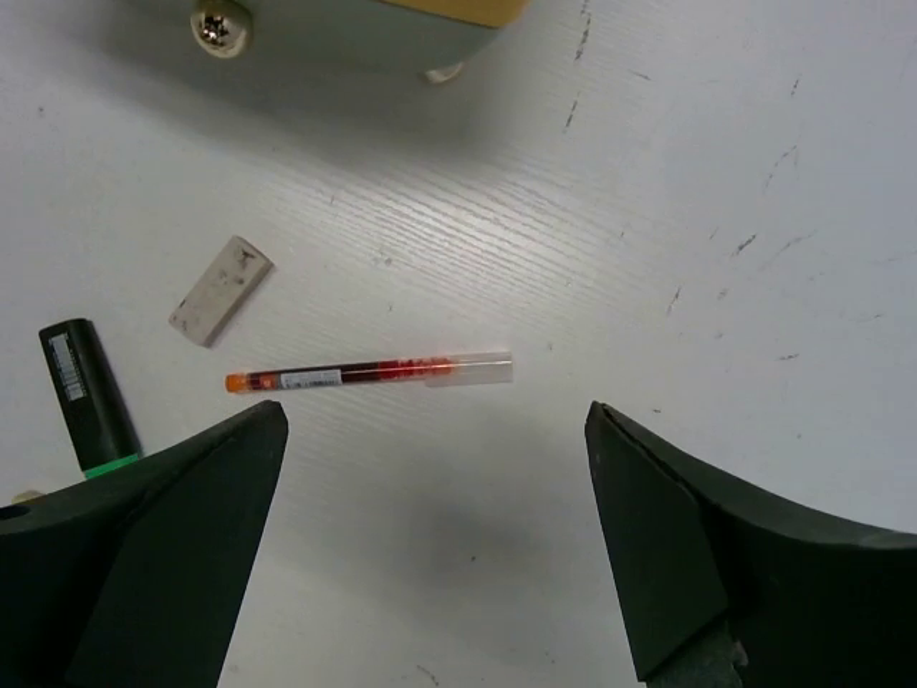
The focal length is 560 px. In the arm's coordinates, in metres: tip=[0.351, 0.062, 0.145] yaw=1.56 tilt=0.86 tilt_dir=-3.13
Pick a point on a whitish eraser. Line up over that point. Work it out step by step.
Whitish eraser: at (239, 265)
Spot straight below the gripper: (450, 379)
Offset right in the picture ≈ -0.102 m
Offset up in the picture ≈ 0.054 m
Picture right, in the arm's axes = (cos(yaw), sin(yaw)) = (cos(1.56), sin(1.56)) = (0.011, 1.000)
Picture up, in the arm's axes = (-sin(yaw), cos(yaw)) = (-1.000, 0.011)
Move = offset right × picture right + offset up × picture up = -0.102 × (0.011, 1.000) + 0.054 × (-1.000, 0.011) = (-0.055, -0.101) m
Goal = tip + move = (0.351, 0.062) + (-0.055, -0.101) = (0.296, -0.039) m
Distance to move = √((-0.055)² + (-0.101)²) = 0.115 m
Already lined up (within 0.02 m)? 0.115 ≥ 0.02, so no
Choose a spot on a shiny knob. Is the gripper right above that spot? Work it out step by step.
Shiny knob: at (221, 22)
Spot straight below the gripper: (450, 379)
Offset right in the picture ≈ -0.088 m
Offset up in the picture ≈ 0.140 m
Picture right, in the arm's axes = (cos(yaw), sin(yaw)) = (cos(1.56), sin(1.56)) = (0.011, 1.000)
Picture up, in the arm's axes = (-sin(yaw), cos(yaw)) = (-1.000, 0.011)
Move = offset right × picture right + offset up × picture up = -0.088 × (0.011, 1.000) + 0.140 × (-1.000, 0.011) = (-0.141, -0.086) m
Goal = tip + move = (0.351, 0.062) + (-0.141, -0.086) = (0.210, -0.024) m
Distance to move = √((-0.141)² + (-0.086)²) = 0.165 m
Lined up (within 0.02 m)? 0.165 ≥ 0.02, so no
